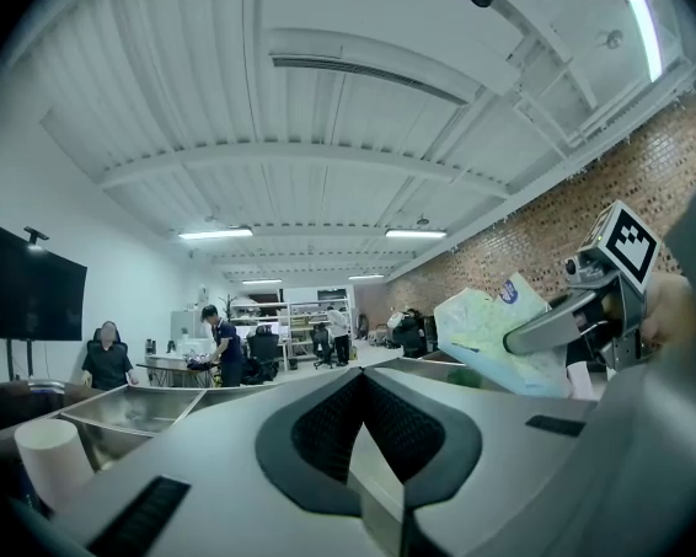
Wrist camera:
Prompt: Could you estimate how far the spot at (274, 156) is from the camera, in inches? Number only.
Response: 59.7

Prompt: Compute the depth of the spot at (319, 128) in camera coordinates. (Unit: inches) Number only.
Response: 57.3

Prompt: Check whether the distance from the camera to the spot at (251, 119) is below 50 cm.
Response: no

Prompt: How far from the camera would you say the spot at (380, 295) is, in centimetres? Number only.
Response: 579.3

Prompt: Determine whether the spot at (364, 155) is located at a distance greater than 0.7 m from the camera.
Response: yes

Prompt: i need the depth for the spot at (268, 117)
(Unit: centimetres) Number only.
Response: 127.3

